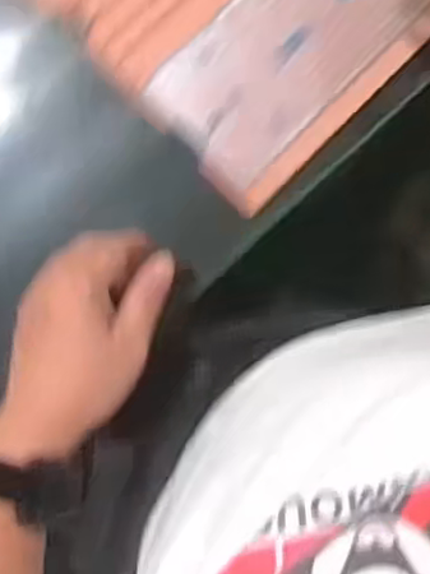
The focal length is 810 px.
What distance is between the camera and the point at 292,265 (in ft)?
4.169

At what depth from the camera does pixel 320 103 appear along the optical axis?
587mm

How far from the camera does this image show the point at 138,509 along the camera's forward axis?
0.513m

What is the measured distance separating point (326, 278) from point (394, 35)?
0.728m

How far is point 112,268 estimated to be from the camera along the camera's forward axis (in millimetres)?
469

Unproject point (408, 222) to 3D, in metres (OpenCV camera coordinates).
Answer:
(0.303, -0.104, 1.274)

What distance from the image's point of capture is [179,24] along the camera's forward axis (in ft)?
1.894

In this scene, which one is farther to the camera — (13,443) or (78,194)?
(78,194)

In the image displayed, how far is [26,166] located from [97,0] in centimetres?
13.3

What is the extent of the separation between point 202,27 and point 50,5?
0.372ft

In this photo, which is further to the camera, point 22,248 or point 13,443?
point 22,248

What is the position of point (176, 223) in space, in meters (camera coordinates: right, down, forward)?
(-0.028, -0.047, 0.591)

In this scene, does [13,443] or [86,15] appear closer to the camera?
[13,443]

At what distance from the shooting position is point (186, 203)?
0.591m

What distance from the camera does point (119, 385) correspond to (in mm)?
456

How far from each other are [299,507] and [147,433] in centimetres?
19.8

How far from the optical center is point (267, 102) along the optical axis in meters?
0.584

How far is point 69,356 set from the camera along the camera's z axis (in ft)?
1.450

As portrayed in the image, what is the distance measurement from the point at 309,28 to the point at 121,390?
303 millimetres

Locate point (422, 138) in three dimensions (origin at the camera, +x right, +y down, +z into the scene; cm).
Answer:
(31.7, -22.9, 122.5)

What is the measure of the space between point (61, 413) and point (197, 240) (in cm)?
19.9
